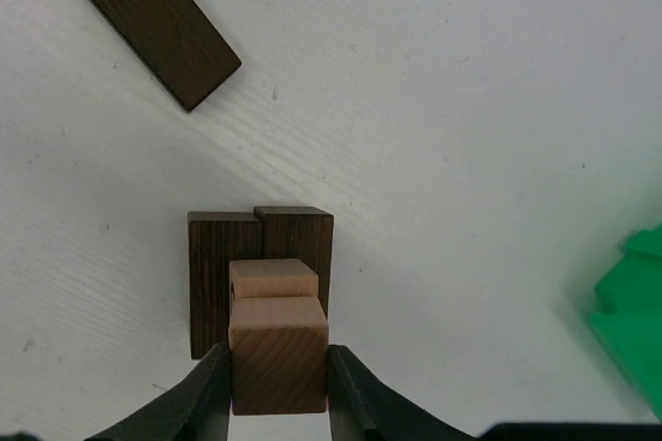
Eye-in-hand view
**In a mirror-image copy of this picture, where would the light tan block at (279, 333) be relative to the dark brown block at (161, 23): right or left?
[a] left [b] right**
a

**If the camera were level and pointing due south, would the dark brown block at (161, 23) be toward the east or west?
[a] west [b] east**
b

